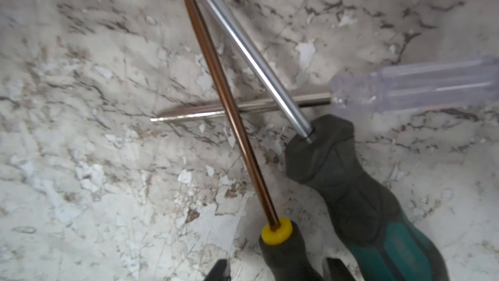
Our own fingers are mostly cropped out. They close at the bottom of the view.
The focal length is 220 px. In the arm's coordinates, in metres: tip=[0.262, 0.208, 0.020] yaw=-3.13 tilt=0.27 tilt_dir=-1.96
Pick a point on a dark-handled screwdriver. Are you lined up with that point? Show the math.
Dark-handled screwdriver: pixel (400, 261)
Going straight down, the gripper lands at: (270, 253)
Gap right in the image ~ 0.045 m
Gap up in the image ~ 0.015 m, ignoring height (the point only appears below the landing spot because of the viewpoint)
Image right, in the arm's axes = (cos(yaw), sin(yaw)) = (cos(-3.13), sin(-3.13)) = (-1.000, -0.012)
Image up, in the arm's axes = (-sin(yaw), cos(yaw)) = (0.012, -1.000)
Move = gap right * image right + gap up * image up = 0.045 * (-1.000, -0.012) + 0.015 * (0.012, -1.000) = (-0.045, -0.016) m
Goal = tip + move = (0.262, 0.208) + (-0.045, -0.016) = (0.217, 0.192) m
Length of the move = sqrt((-0.045)**2 + (-0.016)**2) = 0.048 m
Lined up (within 0.02 m)? 0.048 >= 0.02, so no
